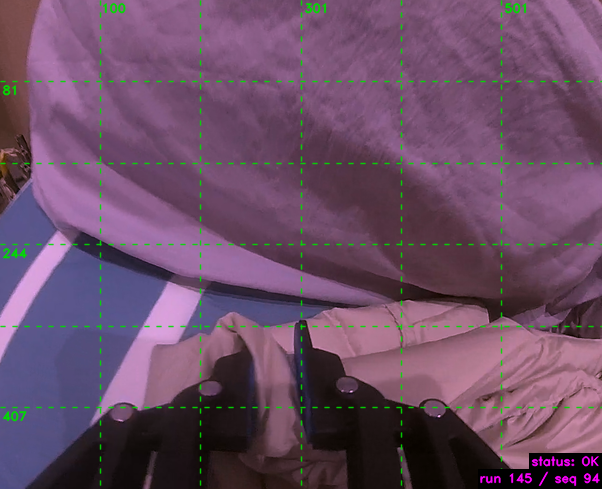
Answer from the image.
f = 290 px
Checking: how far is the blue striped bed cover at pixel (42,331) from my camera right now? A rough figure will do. approximately 147 mm
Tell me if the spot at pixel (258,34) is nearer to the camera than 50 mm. no
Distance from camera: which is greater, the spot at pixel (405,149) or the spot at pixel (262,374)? the spot at pixel (405,149)
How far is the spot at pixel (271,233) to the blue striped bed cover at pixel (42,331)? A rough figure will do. approximately 195 mm
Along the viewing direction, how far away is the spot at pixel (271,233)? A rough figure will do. approximately 175 mm
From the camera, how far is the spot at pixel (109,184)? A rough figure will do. approximately 166 mm
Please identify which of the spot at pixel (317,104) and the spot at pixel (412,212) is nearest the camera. the spot at pixel (317,104)
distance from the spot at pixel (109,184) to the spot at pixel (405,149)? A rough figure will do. approximately 186 mm
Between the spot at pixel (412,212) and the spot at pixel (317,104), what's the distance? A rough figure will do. approximately 70 mm
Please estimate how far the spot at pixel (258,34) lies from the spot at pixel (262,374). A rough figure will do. approximately 136 mm
